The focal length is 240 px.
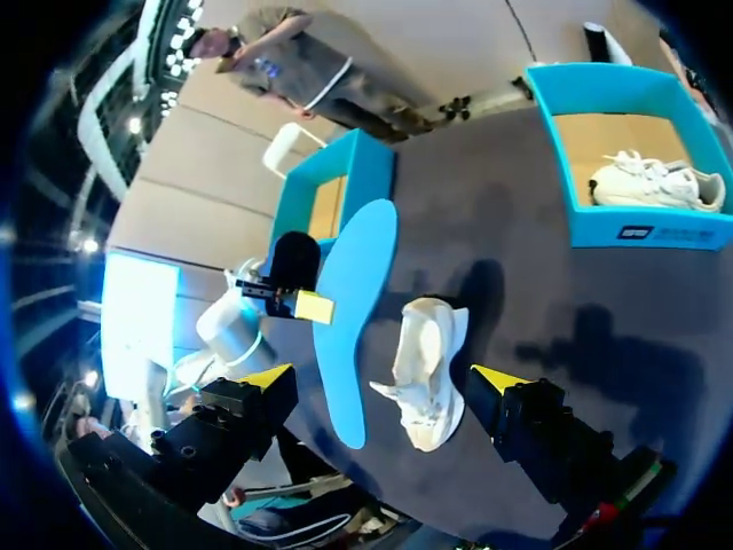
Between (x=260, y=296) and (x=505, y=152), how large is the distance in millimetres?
507

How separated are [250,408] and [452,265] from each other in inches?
17.05

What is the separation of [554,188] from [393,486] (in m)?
0.731

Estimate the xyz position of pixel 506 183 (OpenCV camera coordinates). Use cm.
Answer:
(23.9, -18.9, 39.4)

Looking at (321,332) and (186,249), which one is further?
(186,249)

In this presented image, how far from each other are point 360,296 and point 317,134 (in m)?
2.818

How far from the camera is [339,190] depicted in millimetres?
730

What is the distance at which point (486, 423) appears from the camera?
0.090 metres

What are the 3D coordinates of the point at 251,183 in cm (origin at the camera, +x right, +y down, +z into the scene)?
(-128.7, -96.0, 197.5)

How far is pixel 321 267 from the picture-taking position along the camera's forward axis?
2.309 ft

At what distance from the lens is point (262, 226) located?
2.122 meters

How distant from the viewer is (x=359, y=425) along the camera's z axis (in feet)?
0.659

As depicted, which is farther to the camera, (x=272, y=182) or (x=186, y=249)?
(x=272, y=182)

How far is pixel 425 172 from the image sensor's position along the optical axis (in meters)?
0.527

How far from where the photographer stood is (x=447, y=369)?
13.87 inches

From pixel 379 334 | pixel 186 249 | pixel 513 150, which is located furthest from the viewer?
pixel 186 249

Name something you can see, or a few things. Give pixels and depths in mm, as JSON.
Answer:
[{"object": "insole", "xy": [349, 322], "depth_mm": 195}]

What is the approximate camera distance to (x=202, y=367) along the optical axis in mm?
387
